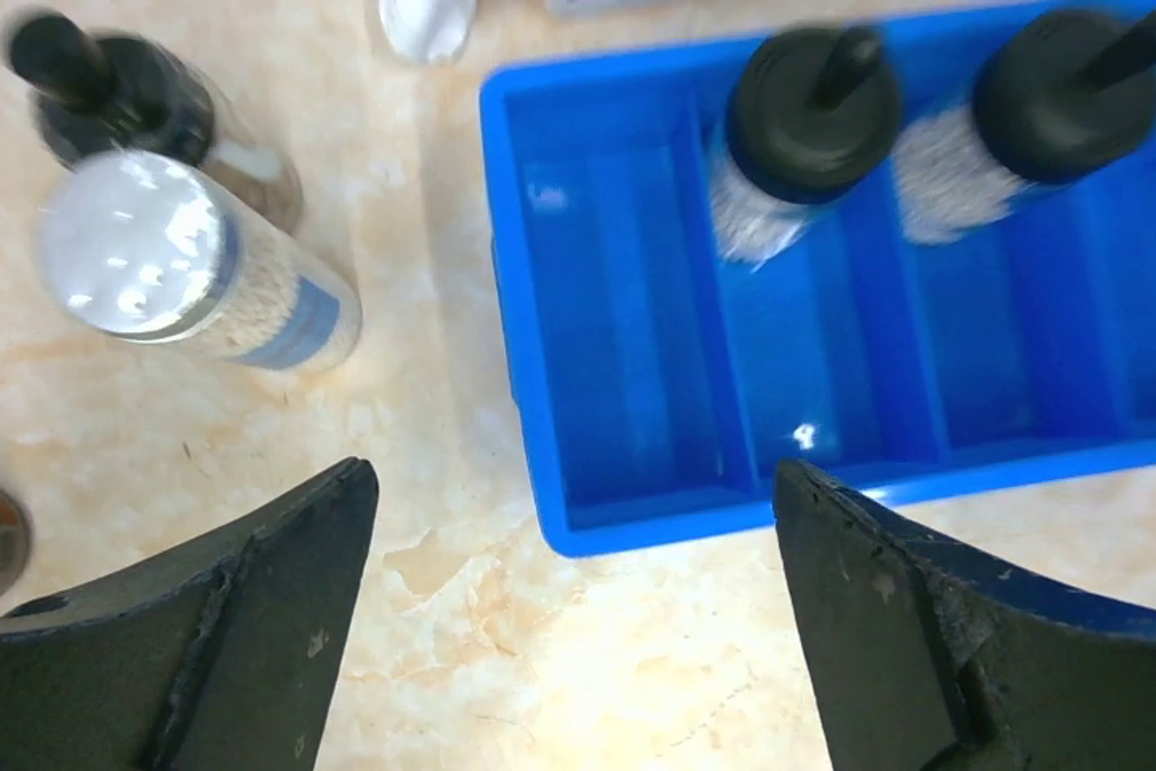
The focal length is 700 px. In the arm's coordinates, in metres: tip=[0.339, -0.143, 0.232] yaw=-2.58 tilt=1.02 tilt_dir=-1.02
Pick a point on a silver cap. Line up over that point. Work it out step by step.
Silver cap: pixel (137, 220)
Spot straight below the gripper: (562, 481)
Offset right in the image ≈ -0.130 m
Offset up in the image ≈ 0.076 m
Image right, in the arm's axes = (cos(yaw), sin(yaw)) = (cos(-2.58), sin(-2.58)) = (-0.846, -0.533)
Image up, in the arm's axes = (-sin(yaw), cos(yaw)) = (0.533, -0.846)
Move = offset right × image right + offset up × image up = -0.130 × (-0.846, -0.533) + 0.076 × (0.533, -0.846) = (0.150, 0.005) m
Target = tip + move = (0.339, -0.143) + (0.150, 0.005) = (0.489, -0.138) m
Distance to move = √(0.150² + 0.005²) = 0.150 m
Lined up to begin with (within 0.02 m)? 0.150 ≥ 0.02, so no
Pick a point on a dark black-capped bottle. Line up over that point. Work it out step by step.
Dark black-capped bottle: pixel (1058, 111)
Spot straight below the gripper: (562, 481)
Offset right in the image ≈ 0.180 m
Offset up in the image ≈ 0.135 m
Image right, in the arm's axes = (cos(yaw), sin(yaw)) = (cos(-2.58), sin(-2.58)) = (-0.846, -0.533)
Image up, in the arm's axes = (-sin(yaw), cos(yaw)) = (0.533, -0.846)
Move = offset right × image right + offset up × image up = 0.180 × (-0.846, -0.533) + 0.135 × (0.533, -0.846) = (-0.080, -0.210) m
Target = tip + move = (0.339, -0.143) + (-0.080, -0.210) = (0.259, -0.353) m
Distance to move = √((-0.080)² + (-0.210)²) = 0.225 m
Lined up to begin with (within 0.02 m)? 0.225 ≥ 0.02, so no
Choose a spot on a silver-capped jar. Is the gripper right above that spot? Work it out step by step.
Silver-capped jar: pixel (175, 272)
Spot straight below the gripper: (562, 481)
Offset right in the image ≈ -0.118 m
Offset up in the image ≈ 0.060 m
Image right, in the arm's axes = (cos(yaw), sin(yaw)) = (cos(-2.58), sin(-2.58)) = (-0.846, -0.533)
Image up, in the arm's axes = (-sin(yaw), cos(yaw)) = (0.533, -0.846)
Move = offset right × image right + offset up × image up = -0.118 × (-0.846, -0.533) + 0.060 × (0.533, -0.846) = (0.132, 0.012) m
Target = tip + move = (0.339, -0.143) + (0.132, 0.012) = (0.471, -0.131) m
Distance to move = √(0.132² + 0.012²) = 0.133 m
Lined up (within 0.02 m)? 0.133 ≥ 0.02, so no
